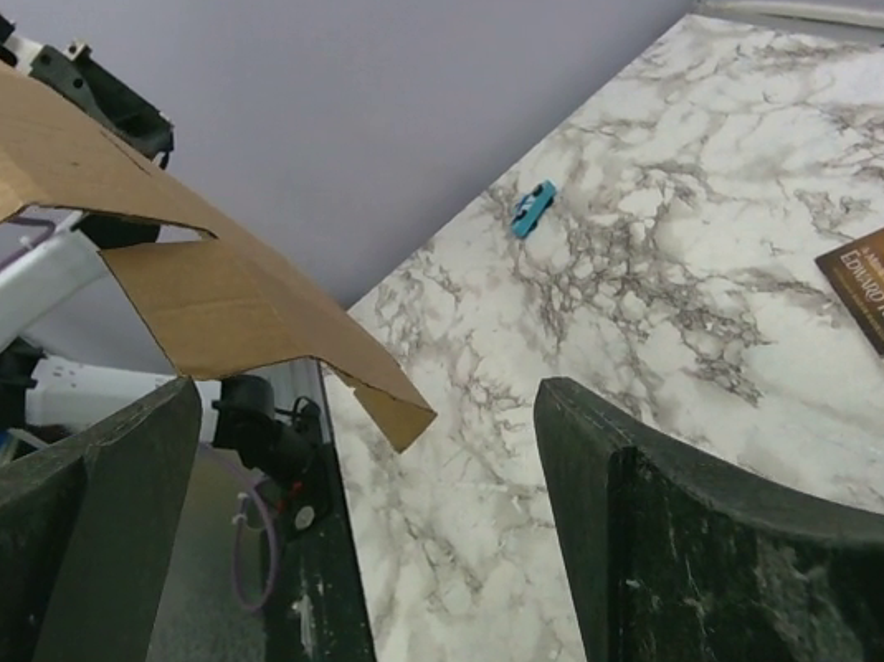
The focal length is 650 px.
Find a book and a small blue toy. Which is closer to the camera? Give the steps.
Book: at (873, 273), depth ~ 46.0 cm
Small blue toy: at (537, 202), depth ~ 80.3 cm
Comparison: 46.0 < 80.3
Closer: book
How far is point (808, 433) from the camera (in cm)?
43.9
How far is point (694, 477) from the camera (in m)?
0.09
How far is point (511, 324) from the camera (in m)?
0.72
